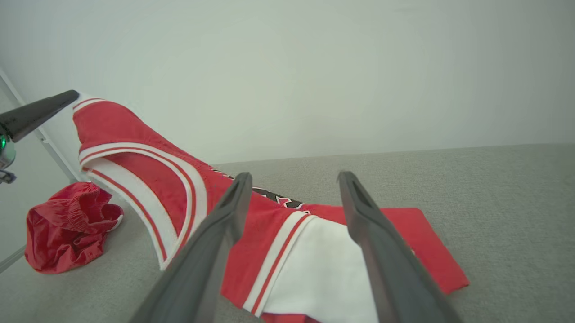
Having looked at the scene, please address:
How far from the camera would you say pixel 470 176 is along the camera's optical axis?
299 mm

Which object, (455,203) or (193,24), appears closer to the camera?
(455,203)

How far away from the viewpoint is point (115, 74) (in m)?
0.701

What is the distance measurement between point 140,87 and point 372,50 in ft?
2.264

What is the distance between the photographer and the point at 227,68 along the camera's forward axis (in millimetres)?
574

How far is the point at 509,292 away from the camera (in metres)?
0.168

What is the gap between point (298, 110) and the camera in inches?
22.36

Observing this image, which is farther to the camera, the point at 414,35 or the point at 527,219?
the point at 414,35

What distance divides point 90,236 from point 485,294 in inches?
19.95

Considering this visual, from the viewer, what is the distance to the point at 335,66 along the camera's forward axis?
1.601 feet

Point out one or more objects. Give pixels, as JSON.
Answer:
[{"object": "garment", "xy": [134, 129]}]

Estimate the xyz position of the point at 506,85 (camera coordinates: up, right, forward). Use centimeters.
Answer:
(14.5, 41.7, 40.2)

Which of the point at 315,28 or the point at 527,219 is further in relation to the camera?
the point at 315,28

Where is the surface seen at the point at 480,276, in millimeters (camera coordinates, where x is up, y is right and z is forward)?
(-99, 166, 183)

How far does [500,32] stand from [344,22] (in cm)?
27.5

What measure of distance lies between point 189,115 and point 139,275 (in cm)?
51.9

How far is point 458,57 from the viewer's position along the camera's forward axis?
407 mm

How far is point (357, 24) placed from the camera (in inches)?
17.08
